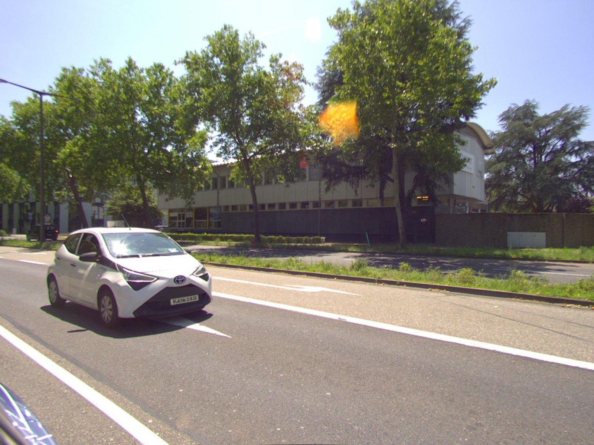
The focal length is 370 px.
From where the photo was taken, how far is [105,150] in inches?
1121

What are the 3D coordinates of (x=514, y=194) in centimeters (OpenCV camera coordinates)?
(2760, -340, 4610)

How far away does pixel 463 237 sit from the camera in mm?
26876

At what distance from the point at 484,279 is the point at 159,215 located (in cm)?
5673

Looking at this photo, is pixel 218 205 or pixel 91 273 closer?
pixel 91 273

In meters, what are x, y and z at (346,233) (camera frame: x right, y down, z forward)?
(4.49, 1.00, 33.20)

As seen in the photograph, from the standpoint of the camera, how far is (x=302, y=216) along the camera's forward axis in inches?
1446

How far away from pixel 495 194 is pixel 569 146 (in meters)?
10.2

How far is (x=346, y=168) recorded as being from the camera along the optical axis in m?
33.0

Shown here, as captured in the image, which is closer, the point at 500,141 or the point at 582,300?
the point at 582,300

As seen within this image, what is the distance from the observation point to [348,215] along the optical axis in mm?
33192

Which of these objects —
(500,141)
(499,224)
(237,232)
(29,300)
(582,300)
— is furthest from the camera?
(500,141)

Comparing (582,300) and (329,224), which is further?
(329,224)

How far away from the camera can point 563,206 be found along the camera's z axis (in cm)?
4692

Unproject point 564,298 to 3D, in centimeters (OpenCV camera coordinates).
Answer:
(499, 137, 676)

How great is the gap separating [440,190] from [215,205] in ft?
91.2

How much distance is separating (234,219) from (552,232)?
3080 cm

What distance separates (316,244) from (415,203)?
1036 cm

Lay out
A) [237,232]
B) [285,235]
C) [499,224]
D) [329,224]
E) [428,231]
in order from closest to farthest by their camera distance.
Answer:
[499,224]
[428,231]
[329,224]
[285,235]
[237,232]

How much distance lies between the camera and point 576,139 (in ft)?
148

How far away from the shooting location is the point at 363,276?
9.89m

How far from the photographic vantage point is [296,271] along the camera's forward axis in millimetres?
11479

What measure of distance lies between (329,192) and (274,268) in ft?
65.2
